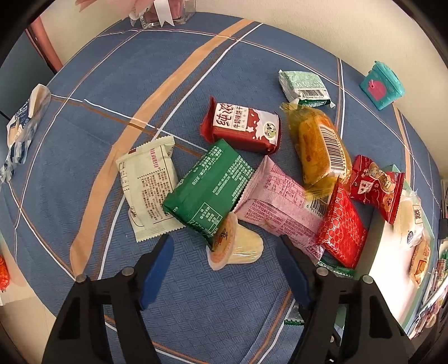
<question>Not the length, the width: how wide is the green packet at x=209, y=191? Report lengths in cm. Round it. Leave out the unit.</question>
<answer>4</answer>
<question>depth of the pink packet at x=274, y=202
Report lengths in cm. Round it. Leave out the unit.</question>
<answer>13</answer>
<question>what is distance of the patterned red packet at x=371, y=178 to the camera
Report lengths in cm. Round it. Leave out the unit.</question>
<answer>14</answer>
